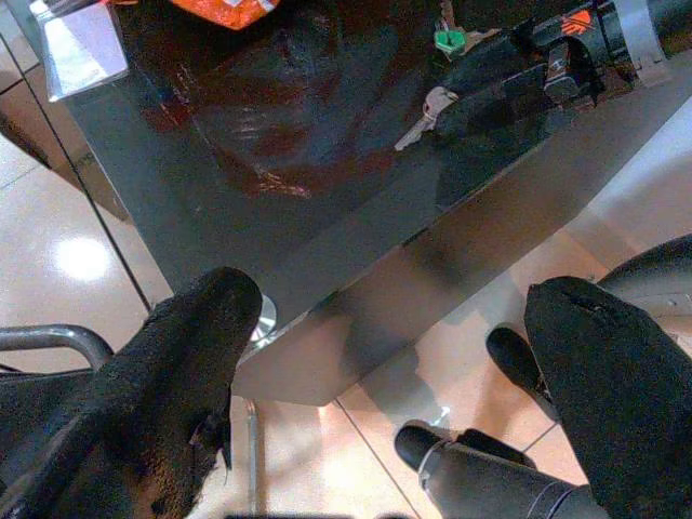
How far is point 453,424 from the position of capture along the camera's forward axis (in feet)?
2.495

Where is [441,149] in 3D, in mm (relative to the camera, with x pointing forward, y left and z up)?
(291, -60, 74)

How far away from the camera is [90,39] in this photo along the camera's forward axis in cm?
35.5

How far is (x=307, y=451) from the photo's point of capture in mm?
784

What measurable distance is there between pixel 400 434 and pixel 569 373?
732 mm

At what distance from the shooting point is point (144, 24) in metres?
0.357

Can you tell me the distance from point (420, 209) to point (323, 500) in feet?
2.144

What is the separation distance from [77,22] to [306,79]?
8.13 inches

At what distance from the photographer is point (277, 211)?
295 mm

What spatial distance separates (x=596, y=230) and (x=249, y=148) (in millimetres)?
720

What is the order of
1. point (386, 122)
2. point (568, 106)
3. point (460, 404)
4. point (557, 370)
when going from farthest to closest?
point (460, 404) > point (386, 122) > point (568, 106) > point (557, 370)

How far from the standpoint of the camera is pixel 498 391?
76.1 cm

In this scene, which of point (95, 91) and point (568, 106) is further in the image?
point (95, 91)

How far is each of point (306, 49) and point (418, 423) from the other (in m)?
0.639

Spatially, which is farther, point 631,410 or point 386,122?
point 386,122

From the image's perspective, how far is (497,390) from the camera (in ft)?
2.498

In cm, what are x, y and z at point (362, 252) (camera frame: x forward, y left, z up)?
(28.0, -0.8, 0.5)

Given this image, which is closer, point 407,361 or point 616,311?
point 616,311

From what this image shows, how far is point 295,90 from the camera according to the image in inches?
12.80

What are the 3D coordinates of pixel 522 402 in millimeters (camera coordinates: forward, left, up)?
(750, -294, -242)

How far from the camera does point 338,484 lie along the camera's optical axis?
0.757m

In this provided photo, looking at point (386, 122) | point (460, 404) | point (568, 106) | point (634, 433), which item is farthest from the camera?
point (460, 404)

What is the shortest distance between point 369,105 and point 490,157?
0.092 metres
